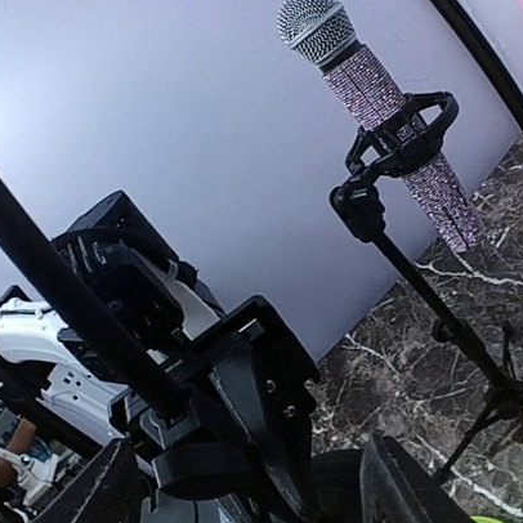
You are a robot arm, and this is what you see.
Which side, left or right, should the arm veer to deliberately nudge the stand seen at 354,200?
right

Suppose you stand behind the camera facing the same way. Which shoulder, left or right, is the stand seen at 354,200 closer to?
right

